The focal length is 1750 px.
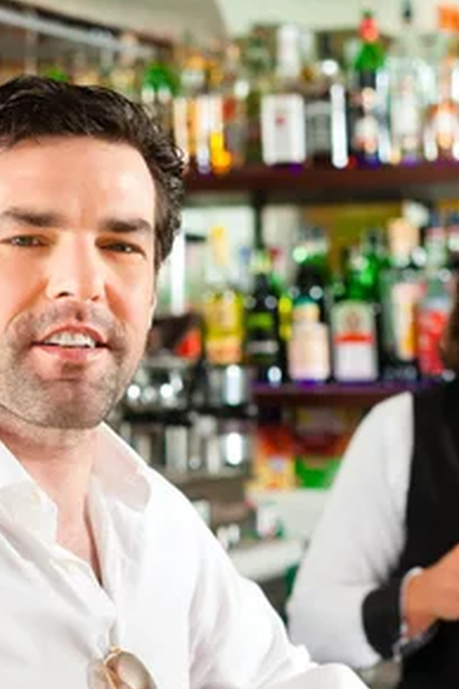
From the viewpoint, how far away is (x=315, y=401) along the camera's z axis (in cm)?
512

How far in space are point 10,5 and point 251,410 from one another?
1413 mm

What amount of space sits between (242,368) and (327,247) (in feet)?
2.39

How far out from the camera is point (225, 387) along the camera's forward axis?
5073 millimetres

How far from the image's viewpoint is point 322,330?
5.09 meters

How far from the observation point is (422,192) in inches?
206

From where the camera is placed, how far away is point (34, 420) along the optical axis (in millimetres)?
1530

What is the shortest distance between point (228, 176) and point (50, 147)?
358 centimetres

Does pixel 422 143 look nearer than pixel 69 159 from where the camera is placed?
No

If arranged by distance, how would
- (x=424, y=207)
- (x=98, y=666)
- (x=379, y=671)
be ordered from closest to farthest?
(x=98, y=666) → (x=379, y=671) → (x=424, y=207)

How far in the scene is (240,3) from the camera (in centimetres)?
651

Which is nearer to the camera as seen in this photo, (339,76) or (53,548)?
(53,548)

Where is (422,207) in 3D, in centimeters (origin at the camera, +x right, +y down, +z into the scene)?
(60, -42, 542)

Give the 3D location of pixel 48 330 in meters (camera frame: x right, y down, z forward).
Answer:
(-0.16, -0.01, 1.50)

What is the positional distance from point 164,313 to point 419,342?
0.78 meters

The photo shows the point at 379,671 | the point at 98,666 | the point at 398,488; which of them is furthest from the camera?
the point at 379,671

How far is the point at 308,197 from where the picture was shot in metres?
5.44

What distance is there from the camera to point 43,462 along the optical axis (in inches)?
63.5

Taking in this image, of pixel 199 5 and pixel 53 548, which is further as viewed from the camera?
pixel 199 5

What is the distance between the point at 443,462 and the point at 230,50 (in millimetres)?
2825

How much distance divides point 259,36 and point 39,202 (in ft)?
13.2

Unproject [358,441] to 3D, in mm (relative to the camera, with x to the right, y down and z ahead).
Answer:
(217, 163, 2937)

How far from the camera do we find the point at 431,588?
258cm
